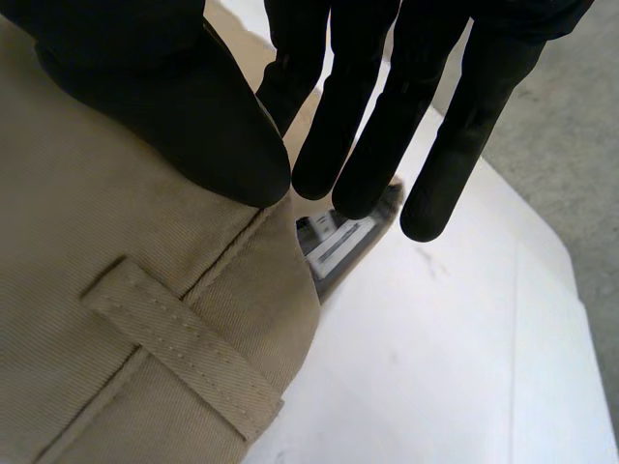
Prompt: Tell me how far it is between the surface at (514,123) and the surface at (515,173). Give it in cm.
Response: 8.3 centimeters.

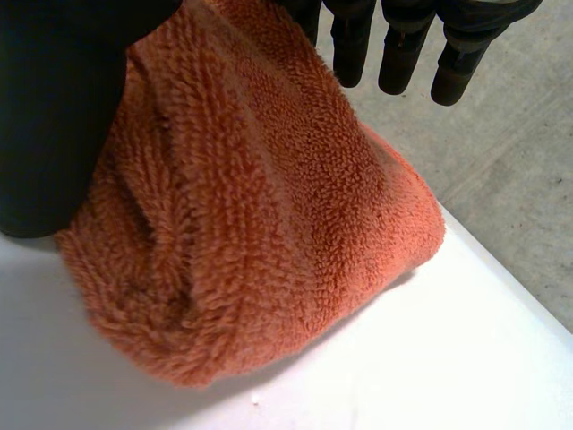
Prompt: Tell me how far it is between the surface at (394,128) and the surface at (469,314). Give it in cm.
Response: 53.5 centimeters.

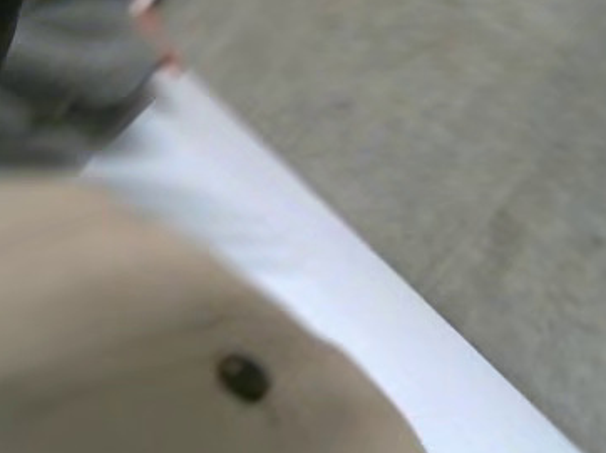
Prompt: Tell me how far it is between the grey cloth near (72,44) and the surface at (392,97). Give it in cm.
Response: 39.4 centimeters.

